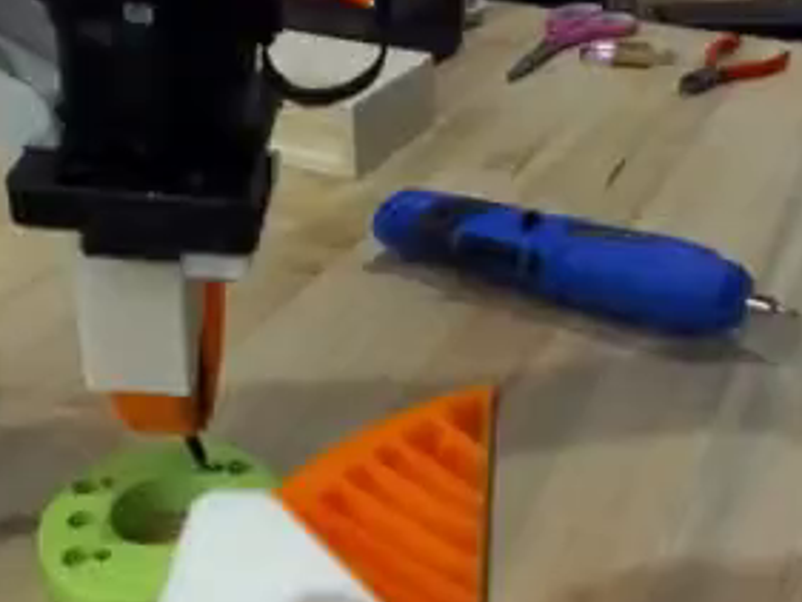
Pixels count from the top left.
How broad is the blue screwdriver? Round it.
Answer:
Close to 0.04m.
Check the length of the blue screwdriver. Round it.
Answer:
Roughly 0.22m at its longest.
